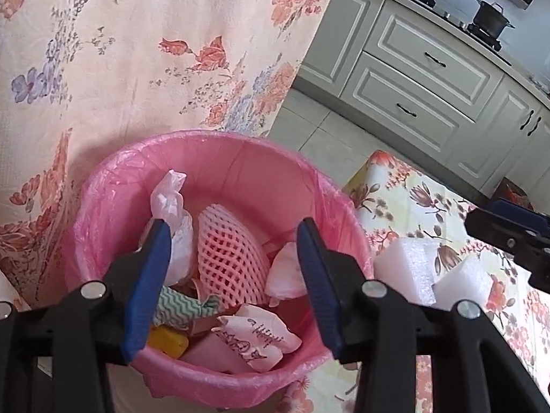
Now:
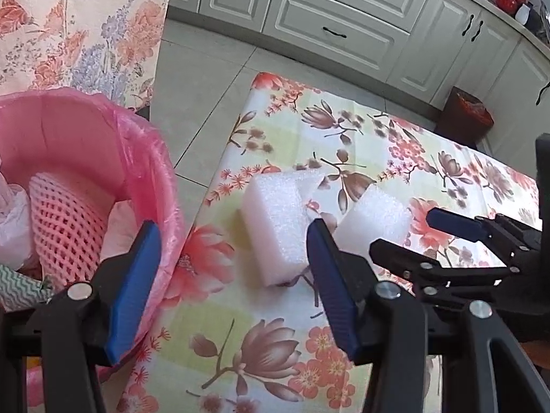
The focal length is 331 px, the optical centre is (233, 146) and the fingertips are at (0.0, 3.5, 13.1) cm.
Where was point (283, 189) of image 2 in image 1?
[416, 250]
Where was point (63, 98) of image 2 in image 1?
[266, 148]
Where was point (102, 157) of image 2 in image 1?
[274, 204]
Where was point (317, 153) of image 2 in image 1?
[421, 226]
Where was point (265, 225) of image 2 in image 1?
[406, 274]
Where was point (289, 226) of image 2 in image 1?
[422, 277]
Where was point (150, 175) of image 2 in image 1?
[342, 228]
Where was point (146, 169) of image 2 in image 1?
[338, 222]
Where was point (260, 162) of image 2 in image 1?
[385, 226]
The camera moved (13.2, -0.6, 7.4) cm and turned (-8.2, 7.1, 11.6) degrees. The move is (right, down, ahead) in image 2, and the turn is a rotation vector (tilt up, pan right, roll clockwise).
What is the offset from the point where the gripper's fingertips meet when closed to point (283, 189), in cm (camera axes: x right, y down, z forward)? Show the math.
Same point in image 1: (416, 250)
Lens distortion: too large to triangulate
Depth by eye ≈ 26.4 cm
Right of the camera = (x − centre x) × depth / focal length = (283 − 233) × 26.4 / 331 = 4.0 cm
Down from the camera = (y − centre y) × depth / focal length = (189 − 146) × 26.4 / 331 = 3.4 cm
From the fingertips = (right, down, depth) − fingertips = (4.0, 3.4, 26.4) − (0.0, 3.5, 13.1) = (4.0, -0.1, 13.3) cm
Is that point where the fingertips would close? no
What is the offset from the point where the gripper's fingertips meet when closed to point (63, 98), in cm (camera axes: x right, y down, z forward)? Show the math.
Same point in image 1: (266, 148)
Lens distortion: too large to triangulate
Depth by eye ≈ 25.5 cm
Right of the camera ≈ -14.5 cm
Down from the camera ≈ -4.1 cm
From the fingertips = (right, down, depth) − fingertips = (-14.5, -4.1, 25.5) − (0.0, 3.5, 13.1) = (-14.5, -7.6, 12.4) cm
Is that point where the fingertips would close? no
